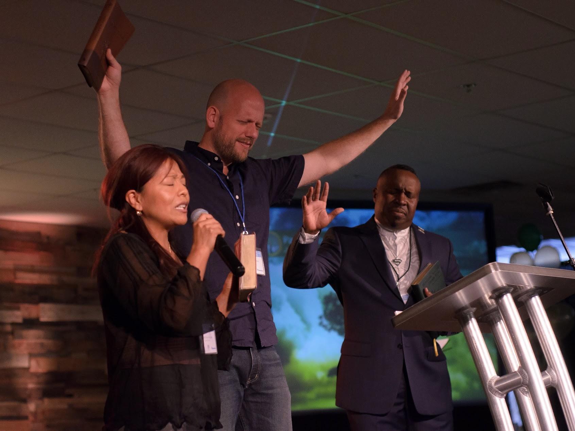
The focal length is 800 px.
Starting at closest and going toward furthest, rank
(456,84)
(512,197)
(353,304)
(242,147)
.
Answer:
(242,147), (353,304), (456,84), (512,197)

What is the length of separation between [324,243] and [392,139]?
2.88 metres

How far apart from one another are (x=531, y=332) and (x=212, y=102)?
713 centimetres

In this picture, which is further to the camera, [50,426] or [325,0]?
[50,426]

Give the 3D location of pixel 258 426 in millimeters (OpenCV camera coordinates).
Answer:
(-77, 559, 2130)

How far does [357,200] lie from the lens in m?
7.36

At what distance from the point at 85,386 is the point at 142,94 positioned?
5.05m

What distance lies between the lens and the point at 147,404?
1631 millimetres

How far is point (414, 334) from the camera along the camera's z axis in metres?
3.09

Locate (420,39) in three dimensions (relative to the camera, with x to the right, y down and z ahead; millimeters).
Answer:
(681, -897, 4119)

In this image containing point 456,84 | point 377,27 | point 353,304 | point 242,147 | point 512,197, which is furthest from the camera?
point 512,197

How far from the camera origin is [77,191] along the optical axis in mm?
7155

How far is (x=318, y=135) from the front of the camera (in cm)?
587

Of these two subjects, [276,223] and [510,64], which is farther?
[276,223]

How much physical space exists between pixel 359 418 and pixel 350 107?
270 cm

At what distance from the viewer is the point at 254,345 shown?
2142mm

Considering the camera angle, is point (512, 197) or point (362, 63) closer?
point (362, 63)

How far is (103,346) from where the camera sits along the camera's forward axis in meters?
8.96

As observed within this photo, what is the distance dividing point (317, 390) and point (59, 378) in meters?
3.39

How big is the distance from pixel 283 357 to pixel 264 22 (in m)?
3.47

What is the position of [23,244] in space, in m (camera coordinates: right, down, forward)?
(-2.78, 0.30, 8.42)

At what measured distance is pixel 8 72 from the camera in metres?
4.26

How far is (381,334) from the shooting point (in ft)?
10.1
